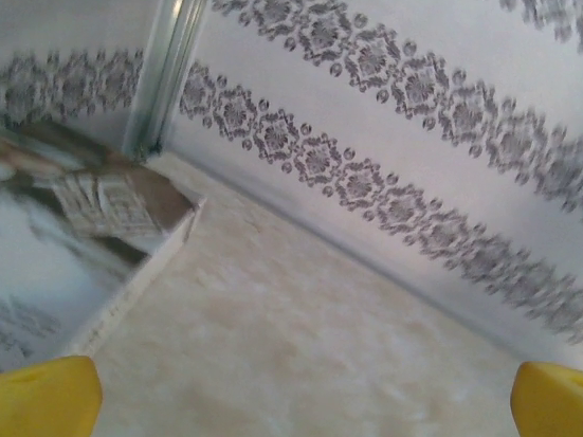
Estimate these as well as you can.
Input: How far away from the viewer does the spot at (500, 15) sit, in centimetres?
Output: 39.3 centimetres
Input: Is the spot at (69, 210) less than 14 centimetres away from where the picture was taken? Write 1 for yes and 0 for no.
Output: 0
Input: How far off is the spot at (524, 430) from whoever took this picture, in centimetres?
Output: 8.8 centimetres
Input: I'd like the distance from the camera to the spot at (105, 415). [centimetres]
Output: 24.8 centimetres
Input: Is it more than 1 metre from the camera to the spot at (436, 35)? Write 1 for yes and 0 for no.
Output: 0
